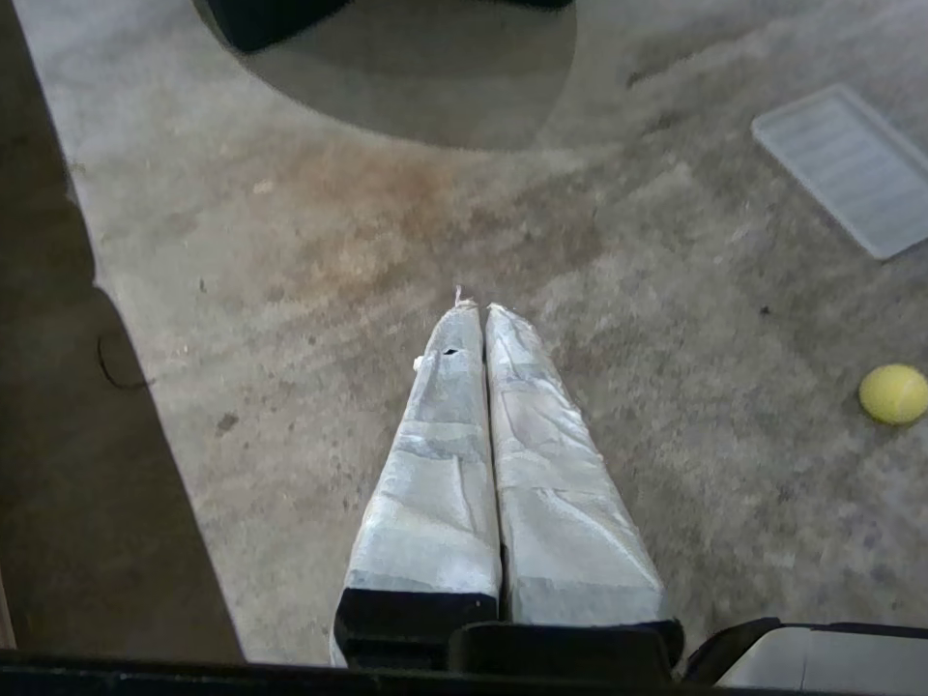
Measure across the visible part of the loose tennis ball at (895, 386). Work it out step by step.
Actual span ≈ 7.1 cm
Opposite edges: (895, 363), (895, 426)
Span in the image = 426 - 363 = 63 px
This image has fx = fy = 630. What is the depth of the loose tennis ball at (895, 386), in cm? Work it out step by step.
Distance = focal length × actual span / span in the image = 630 × 7.1 / 63 = 71.0 cm
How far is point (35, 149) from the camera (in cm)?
90.8
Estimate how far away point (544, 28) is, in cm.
101.3
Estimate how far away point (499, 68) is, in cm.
97.5
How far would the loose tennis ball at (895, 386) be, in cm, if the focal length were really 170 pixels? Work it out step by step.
Distance = focal length × actual span / span in the image = 170 × 7.1 / 63 = 19.2 cm
